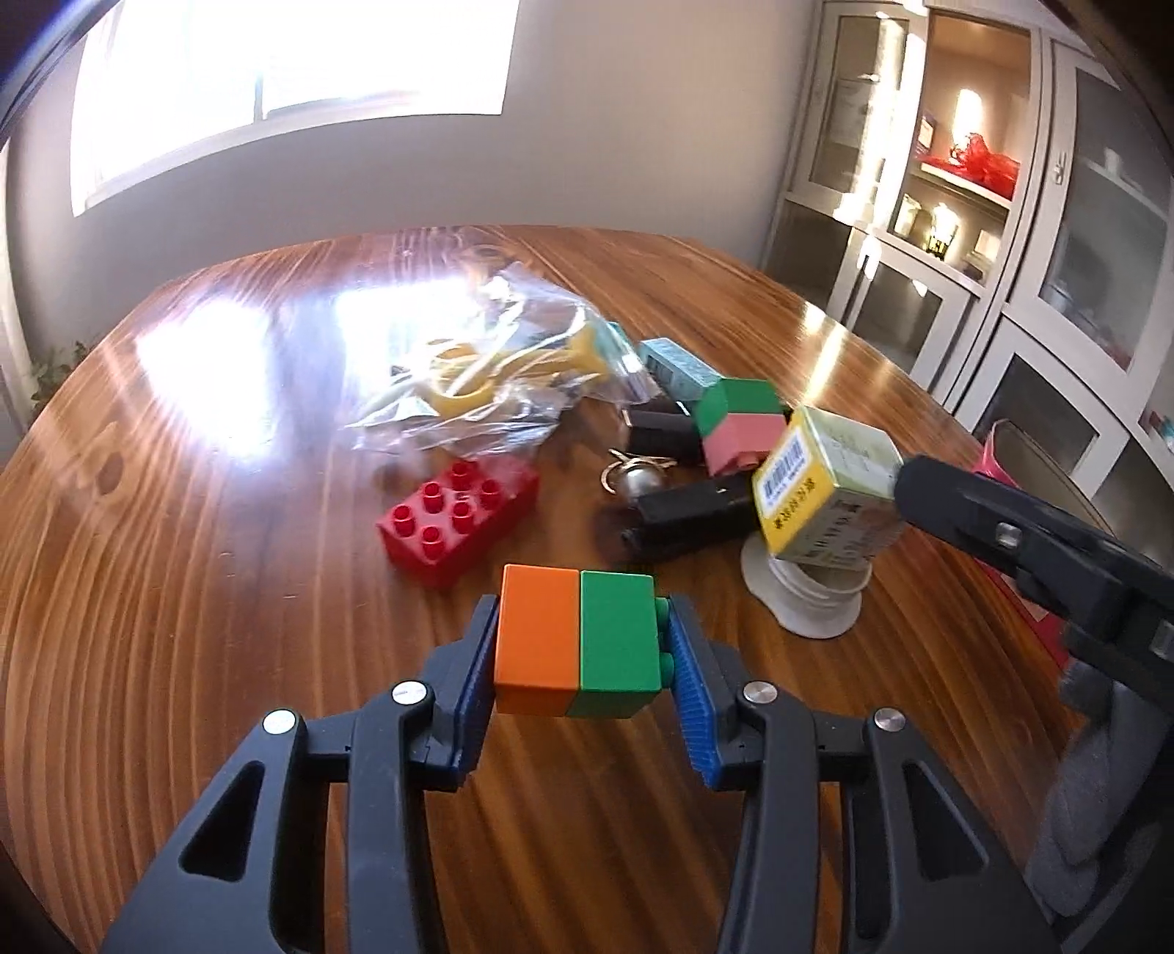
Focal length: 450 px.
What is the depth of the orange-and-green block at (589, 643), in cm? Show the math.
Actual span ≈ 3.7 cm
Edges: (497, 637), (660, 649)
Span in pixels = √((660 - 497)² + (649 - 637)²) = 163 px
Depth = focal length × actual span / span in pixels = 450 × 3.7 / 163 = 10.2 cm
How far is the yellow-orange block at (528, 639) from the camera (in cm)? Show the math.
Actual span ≈ 1.8 cm
Edges: (497, 638), (579, 642)
Span in pixels = √((579 - 497)² + (642 - 638)²) = 82 px
Depth = focal length × actual span / span in pixels = 450 × 1.8 / 82 = 9.9 cm
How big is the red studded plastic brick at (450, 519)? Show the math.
Actual span ≈ 6.3 cm
Edges: (400, 567), (515, 458)
Span in pixels = √((515 - 400)² + (567 - 458)²) = 158 px
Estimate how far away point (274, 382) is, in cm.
24.8
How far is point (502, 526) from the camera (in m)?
0.182
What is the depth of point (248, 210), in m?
0.760
